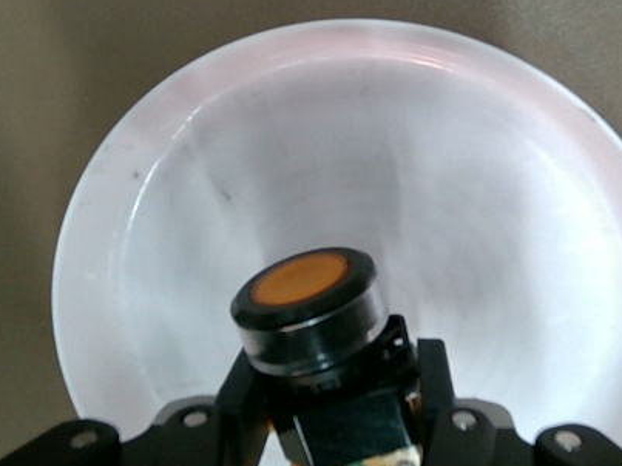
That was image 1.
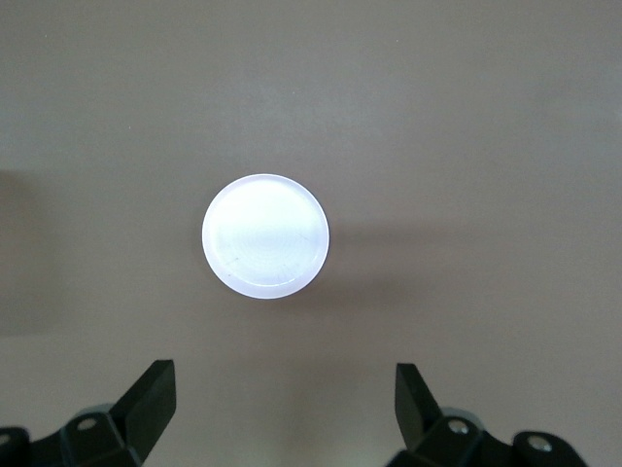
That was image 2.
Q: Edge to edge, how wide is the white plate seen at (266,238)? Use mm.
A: 187 millimetres
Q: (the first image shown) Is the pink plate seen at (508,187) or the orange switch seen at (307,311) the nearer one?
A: the orange switch
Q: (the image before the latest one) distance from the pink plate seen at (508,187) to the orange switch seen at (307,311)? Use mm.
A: 76 millimetres
